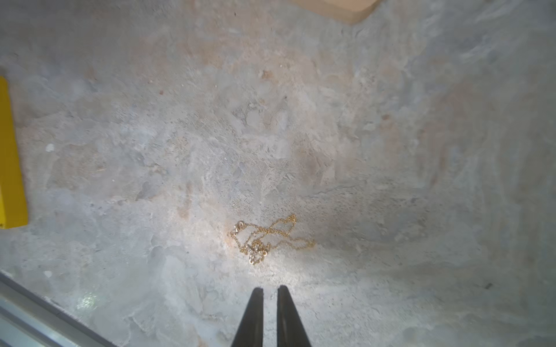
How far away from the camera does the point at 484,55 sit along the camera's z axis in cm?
13.8

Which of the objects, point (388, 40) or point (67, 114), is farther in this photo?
point (67, 114)

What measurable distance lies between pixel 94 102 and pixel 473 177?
316mm

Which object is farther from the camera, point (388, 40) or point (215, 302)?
point (215, 302)

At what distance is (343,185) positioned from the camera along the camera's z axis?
0.507ft

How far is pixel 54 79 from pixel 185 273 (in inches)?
8.08

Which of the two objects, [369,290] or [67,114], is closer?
[369,290]

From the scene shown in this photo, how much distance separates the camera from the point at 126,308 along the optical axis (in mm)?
180

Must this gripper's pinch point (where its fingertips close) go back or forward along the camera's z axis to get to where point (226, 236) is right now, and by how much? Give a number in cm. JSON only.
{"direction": "forward", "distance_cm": 7.1}

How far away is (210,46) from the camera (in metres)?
0.161

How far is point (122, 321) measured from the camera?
7.14 inches

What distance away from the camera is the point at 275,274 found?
16.4 cm

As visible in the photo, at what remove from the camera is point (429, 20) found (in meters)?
0.140

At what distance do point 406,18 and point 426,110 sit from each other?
0.209 ft

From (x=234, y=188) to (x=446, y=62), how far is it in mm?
181

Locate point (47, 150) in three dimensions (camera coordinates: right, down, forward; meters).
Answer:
(-0.208, -0.030, 0.183)

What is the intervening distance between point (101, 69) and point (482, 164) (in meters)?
0.318

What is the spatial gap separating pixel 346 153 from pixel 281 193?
6.0cm

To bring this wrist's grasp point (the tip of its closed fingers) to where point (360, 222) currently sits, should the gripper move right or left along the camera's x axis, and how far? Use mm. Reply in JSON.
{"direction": "right", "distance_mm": 72}

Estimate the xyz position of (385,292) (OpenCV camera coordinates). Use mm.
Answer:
(93, 81, 155)

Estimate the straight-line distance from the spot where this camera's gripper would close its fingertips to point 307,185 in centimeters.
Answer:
8.5

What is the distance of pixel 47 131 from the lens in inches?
7.17

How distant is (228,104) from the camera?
16.1 cm

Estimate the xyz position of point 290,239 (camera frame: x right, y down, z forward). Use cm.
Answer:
(1.7, 4.3, 16.1)

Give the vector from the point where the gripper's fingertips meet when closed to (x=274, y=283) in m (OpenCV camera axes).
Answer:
(0.003, 0.027, 0.069)
